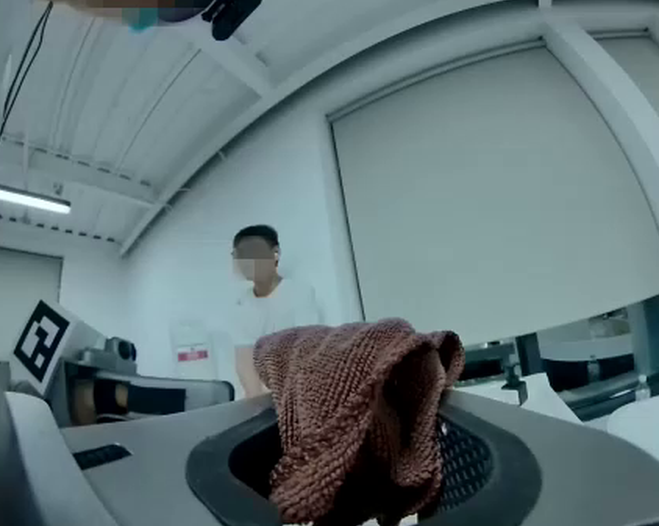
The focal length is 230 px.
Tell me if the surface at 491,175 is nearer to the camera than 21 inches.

no

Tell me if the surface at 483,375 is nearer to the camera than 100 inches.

yes

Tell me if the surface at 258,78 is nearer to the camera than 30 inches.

no

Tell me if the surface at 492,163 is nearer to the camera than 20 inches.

no

